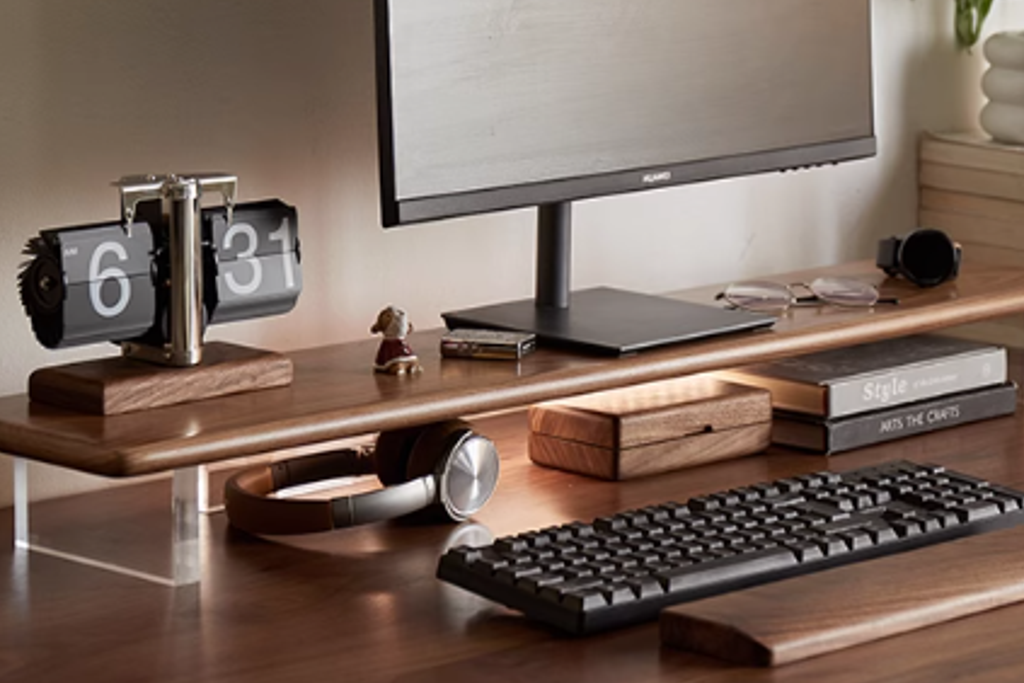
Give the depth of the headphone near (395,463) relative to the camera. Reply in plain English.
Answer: It's about 247 centimetres away.
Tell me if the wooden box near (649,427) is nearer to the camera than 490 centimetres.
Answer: Yes
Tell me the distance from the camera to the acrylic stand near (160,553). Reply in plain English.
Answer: The depth is 236 centimetres.
